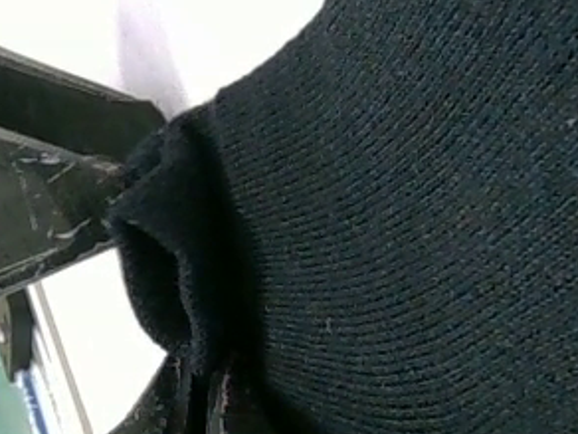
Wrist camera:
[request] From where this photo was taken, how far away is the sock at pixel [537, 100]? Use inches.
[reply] 2.8 in
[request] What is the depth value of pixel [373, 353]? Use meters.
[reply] 0.098 m
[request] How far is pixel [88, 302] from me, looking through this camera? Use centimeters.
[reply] 25.3 cm
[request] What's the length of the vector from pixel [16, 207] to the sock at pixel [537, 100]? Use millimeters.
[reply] 85 mm
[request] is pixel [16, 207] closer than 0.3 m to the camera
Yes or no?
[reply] yes
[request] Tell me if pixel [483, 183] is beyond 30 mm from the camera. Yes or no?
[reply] yes
